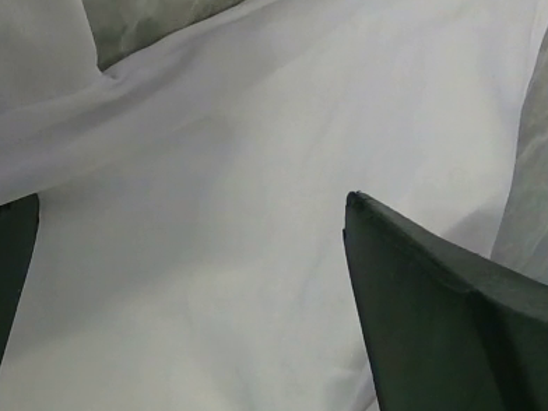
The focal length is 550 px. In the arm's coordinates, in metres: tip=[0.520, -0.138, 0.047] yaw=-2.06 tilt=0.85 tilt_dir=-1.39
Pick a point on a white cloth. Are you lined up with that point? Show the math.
White cloth: at (185, 336)
Spot straight below the gripper: (125, 164)
Gap right in the image ≈ 0.026 m
Gap up in the image ≈ -0.086 m
Image right, in the arm's axes = (cos(yaw), sin(yaw)) = (cos(-2.06), sin(-2.06)) = (-0.470, -0.883)
Image up, in the arm's axes = (-sin(yaw), cos(yaw)) = (0.883, -0.470)
Move = gap right · image right + gap up · image up = 0.026 · (-0.470, -0.883) + (-0.086) · (0.883, -0.470) = (-0.088, 0.017) m
New position = tip + move = (0.520, -0.138) + (-0.088, 0.017) = (0.432, -0.121) m
Length of the move = √((-0.088)² + 0.017²) = 0.090 m
Lined up (within 0.02 m)? 0.090 ≥ 0.02, so no
